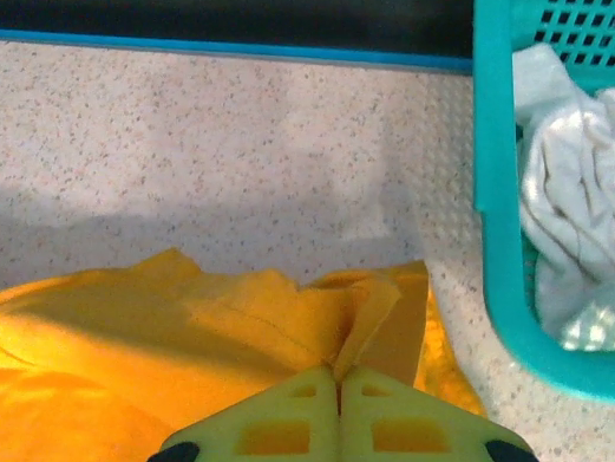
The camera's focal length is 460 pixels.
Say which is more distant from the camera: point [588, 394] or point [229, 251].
point [229, 251]

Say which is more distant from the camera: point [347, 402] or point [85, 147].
point [85, 147]

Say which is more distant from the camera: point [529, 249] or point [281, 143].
point [281, 143]

